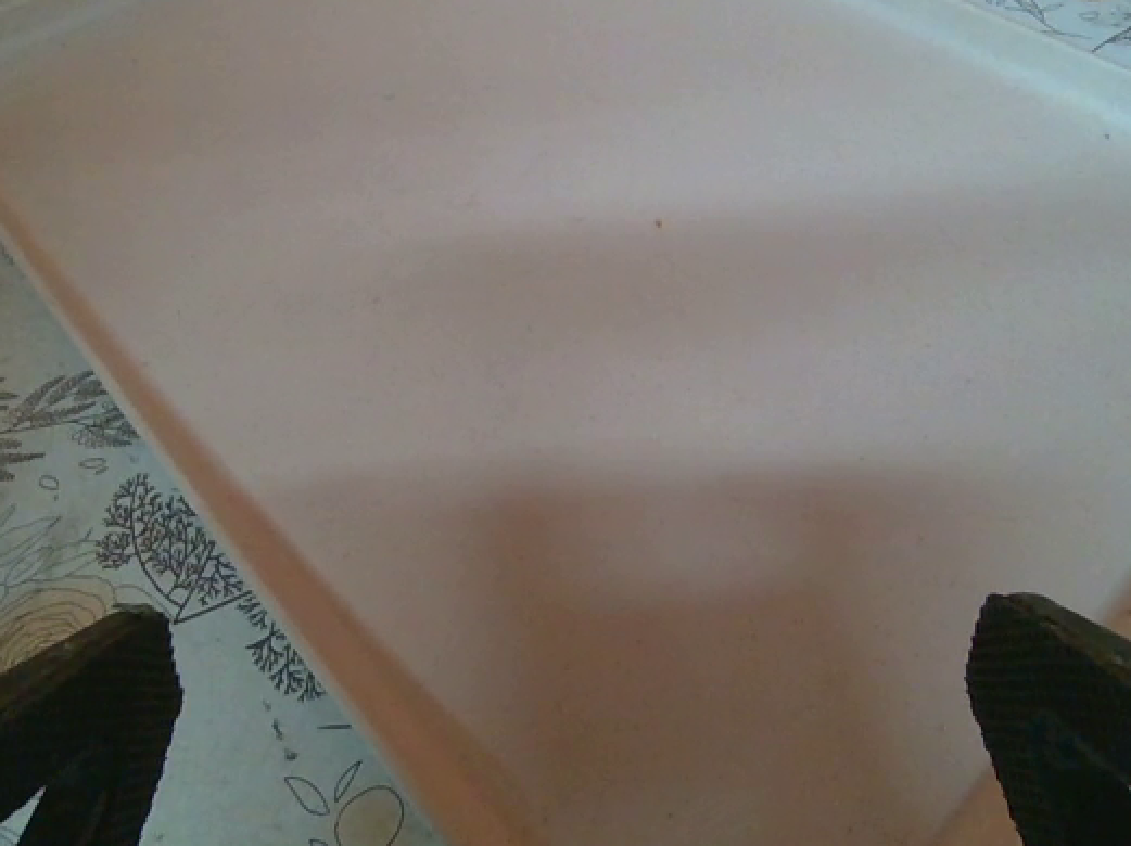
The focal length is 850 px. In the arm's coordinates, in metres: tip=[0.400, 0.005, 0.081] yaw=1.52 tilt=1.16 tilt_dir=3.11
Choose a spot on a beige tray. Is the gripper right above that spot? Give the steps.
Beige tray: pixel (578, 267)
Going straight down, the gripper lands at: (591, 791)
Offset right in the image ≈ 0.000 m
Offset up in the image ≈ 0.128 m
Image right, in the arm's axes = (cos(yaw), sin(yaw)) = (cos(1.52), sin(1.52)) = (0.051, 0.999)
Image up, in the arm's axes = (-sin(yaw), cos(yaw)) = (-0.999, 0.051)
Move = offset right × image right + offset up × image up = 0.000 × (0.051, 0.999) + 0.128 × (-0.999, 0.051) = (-0.128, 0.007) m
Target = tip + move = (0.400, 0.005) + (-0.128, 0.007) = (0.272, 0.012) m
Length of the move = √((-0.128)² + 0.007²) = 0.128 m
Lined up (within 0.02 m)? 0.128 ≥ 0.02, so no
